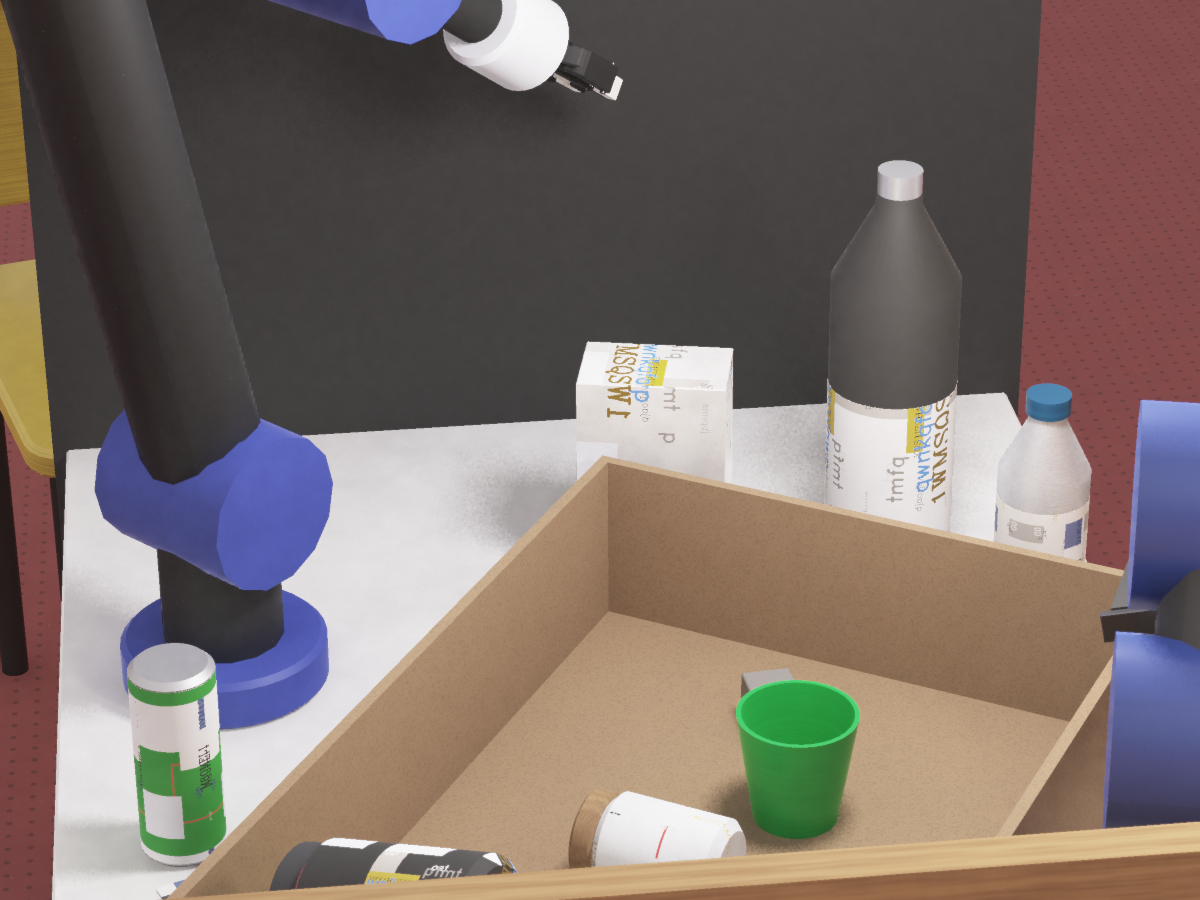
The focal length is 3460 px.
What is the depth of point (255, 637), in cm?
226.9
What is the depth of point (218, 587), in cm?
224.2
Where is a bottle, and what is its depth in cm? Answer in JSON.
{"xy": [894, 361], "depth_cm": 230.4}
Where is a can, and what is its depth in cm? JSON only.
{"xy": [177, 753], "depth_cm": 208.4}
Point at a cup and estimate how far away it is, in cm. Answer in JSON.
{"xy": [796, 754], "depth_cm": 210.4}
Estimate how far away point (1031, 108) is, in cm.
256.5
